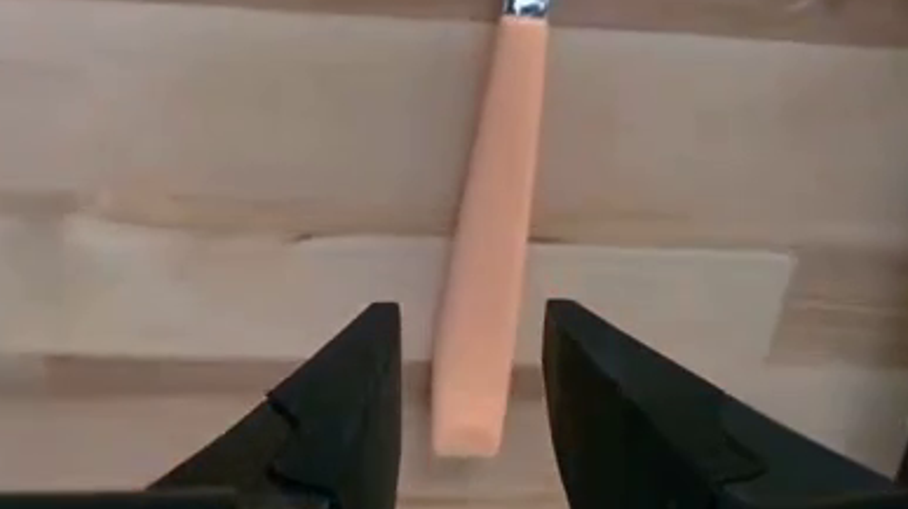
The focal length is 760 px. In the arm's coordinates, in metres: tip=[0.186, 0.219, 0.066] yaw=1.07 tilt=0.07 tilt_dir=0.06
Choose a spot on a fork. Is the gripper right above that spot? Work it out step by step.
Fork: pixel (493, 179)
Where the gripper would land: (440, 144)
Offset right in the image: about 0.013 m
Offset up in the image: about -0.010 m
Image right, in the arm's axes = (cos(yaw), sin(yaw)) = (cos(1.07), sin(1.07)) = (0.480, 0.877)
Image up, in the arm's axes = (-sin(yaw), cos(yaw)) = (-0.877, 0.480)
Move = offset right * image right + offset up * image up = 0.013 * (0.480, 0.877) + (-0.010) * (-0.877, 0.480) = (0.015, 0.007) m
Goal = tip + move = (0.186, 0.219) + (0.015, 0.007) = (0.201, 0.226) m
Length of the move = sqrt(0.015^2 + 0.007^2) = 0.017 m
Lined up (within 0.02 m)? 0.017 < 0.02, so yes
